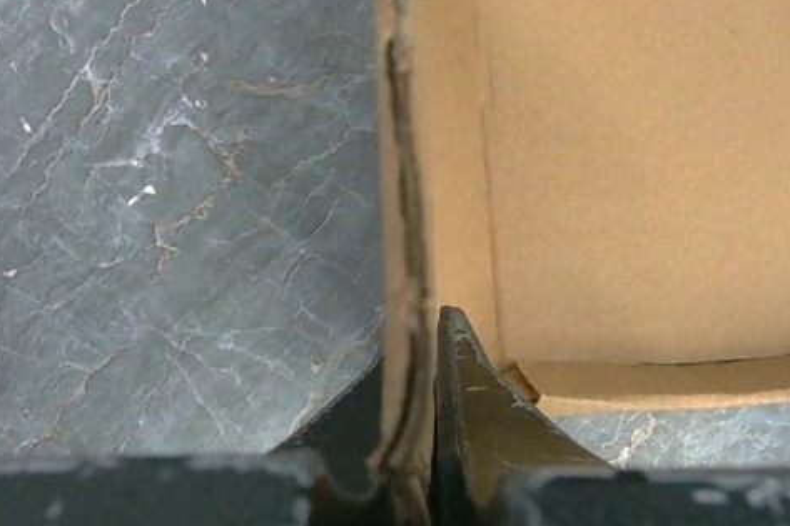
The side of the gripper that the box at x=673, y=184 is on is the right.
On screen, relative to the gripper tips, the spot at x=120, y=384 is lower.
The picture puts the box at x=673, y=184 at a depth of 22.9 cm.
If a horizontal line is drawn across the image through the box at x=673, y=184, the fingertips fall below it.
